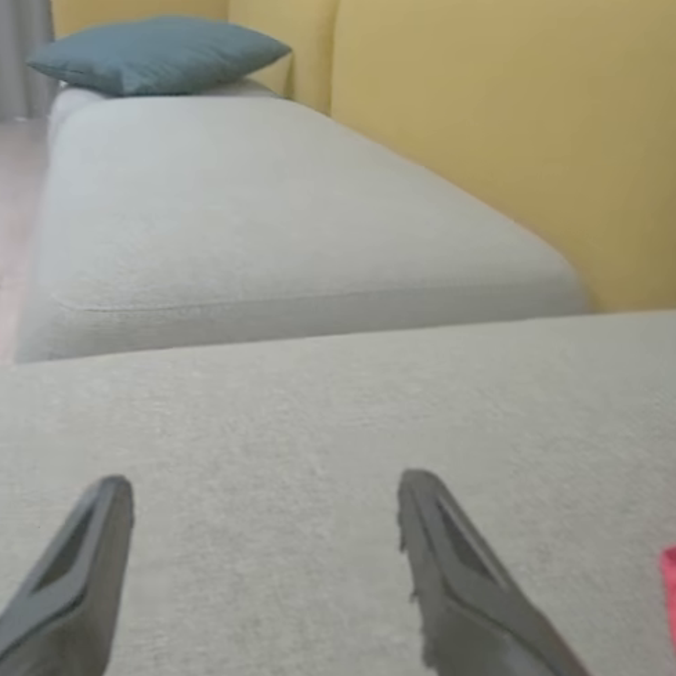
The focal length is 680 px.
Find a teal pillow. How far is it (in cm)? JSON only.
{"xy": [166, 55], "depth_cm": 150.9}
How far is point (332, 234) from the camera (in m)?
0.668
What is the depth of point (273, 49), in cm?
163.8
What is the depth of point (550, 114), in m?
0.766
